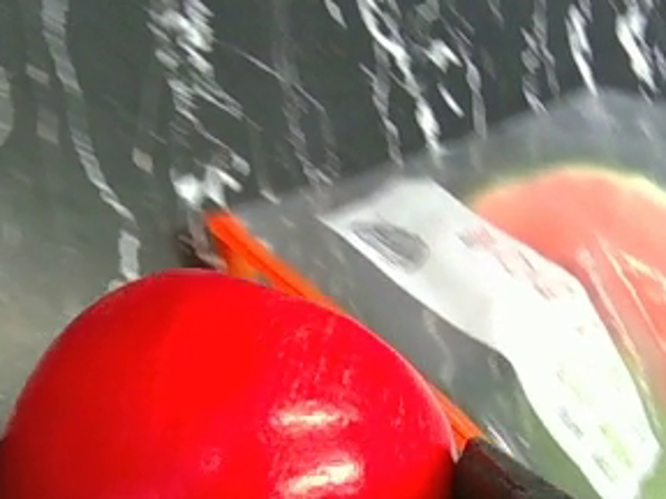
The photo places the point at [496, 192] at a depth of 36.3 cm.
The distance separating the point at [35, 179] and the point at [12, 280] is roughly 3.3 cm.
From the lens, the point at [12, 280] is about 25.7 cm away.
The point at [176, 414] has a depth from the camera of 11.6 cm.
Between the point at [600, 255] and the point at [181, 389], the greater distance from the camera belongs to the point at [600, 255].
